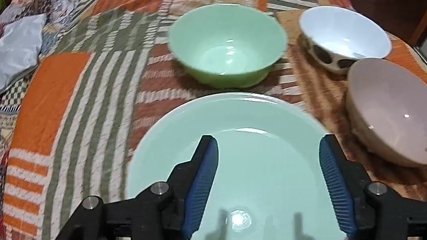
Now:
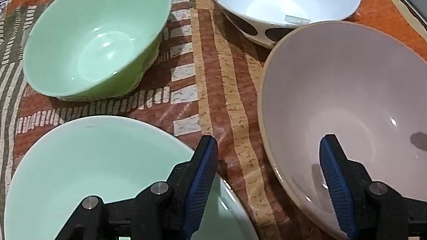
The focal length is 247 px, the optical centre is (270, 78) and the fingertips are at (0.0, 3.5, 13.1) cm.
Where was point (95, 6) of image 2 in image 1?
[215, 26]
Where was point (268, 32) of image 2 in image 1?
[340, 61]
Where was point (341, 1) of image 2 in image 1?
[376, 49]
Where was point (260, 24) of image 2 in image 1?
[336, 55]
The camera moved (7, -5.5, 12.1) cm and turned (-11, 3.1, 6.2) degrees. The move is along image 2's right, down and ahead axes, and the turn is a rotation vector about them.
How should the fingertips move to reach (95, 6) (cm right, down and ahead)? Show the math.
Match in image 1: (215, 26)
Lens distortion: too large to triangulate
Estimated depth ~ 19.2 cm
Right of the camera ~ -17.4 cm
Down from the camera ~ -7.2 cm
Offset = (right, down, depth) - fingertips = (-17.4, -7.2, 19.2) - (0.0, 3.5, 13.1) = (-17.4, -10.7, 6.1) cm
Would the fingertips close on that exact spot? no
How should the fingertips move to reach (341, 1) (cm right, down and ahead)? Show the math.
Match in image 1: (376, 49)
Lens distortion: too large to triangulate
Estimated depth ~ 22.1 cm
Right of the camera ~ 6.8 cm
Down from the camera ~ -7.4 cm
Offset = (right, down, depth) - fingertips = (6.8, -7.4, 22.1) - (0.0, 3.5, 13.1) = (6.8, -10.9, 9.0) cm
Would the fingertips close on that exact spot? no
